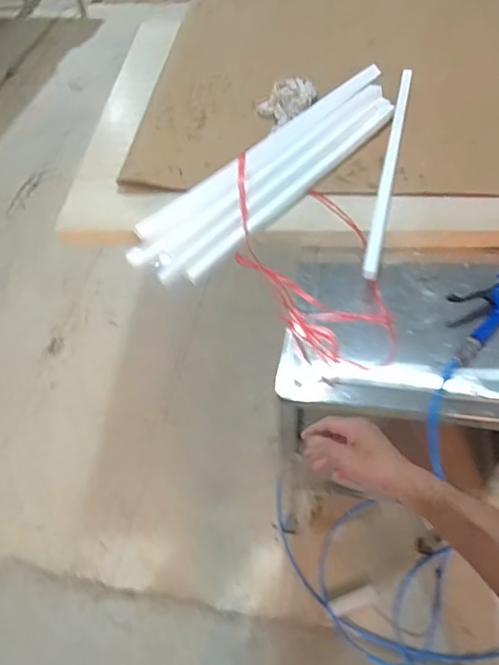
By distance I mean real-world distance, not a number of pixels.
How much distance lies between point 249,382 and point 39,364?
0.783 m

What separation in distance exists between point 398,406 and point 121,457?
109.6 centimetres

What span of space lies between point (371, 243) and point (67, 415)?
50.32 inches

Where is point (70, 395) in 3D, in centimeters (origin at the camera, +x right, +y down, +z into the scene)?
(-62.5, 21.9, 176.5)

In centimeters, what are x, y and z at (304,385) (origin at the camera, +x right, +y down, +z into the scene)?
(8.4, 8.0, 76.8)

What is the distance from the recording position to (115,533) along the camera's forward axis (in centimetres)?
147.4

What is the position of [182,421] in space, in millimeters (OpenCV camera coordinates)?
(-216, 289, 1636)

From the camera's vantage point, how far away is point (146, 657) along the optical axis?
4.202 feet

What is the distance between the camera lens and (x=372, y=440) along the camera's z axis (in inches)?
22.45

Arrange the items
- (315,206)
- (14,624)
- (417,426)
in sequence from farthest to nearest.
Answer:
(14,624)
(315,206)
(417,426)

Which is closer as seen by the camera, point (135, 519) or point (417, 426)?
point (417, 426)

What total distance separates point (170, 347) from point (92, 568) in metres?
0.721

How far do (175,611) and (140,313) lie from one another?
1.001m

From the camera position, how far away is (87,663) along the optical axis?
1.274 metres

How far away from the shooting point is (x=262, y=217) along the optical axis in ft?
3.057

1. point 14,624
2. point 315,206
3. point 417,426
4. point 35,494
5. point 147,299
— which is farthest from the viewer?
point 147,299

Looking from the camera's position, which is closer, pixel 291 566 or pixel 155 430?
pixel 291 566

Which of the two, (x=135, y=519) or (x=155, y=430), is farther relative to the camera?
(x=155, y=430)

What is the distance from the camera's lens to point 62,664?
1.288 m

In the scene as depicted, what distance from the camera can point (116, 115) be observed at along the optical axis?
3.808ft

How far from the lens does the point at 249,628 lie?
4.335 feet

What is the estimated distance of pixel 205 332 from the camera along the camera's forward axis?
172.7 cm

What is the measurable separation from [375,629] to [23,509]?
1072 mm
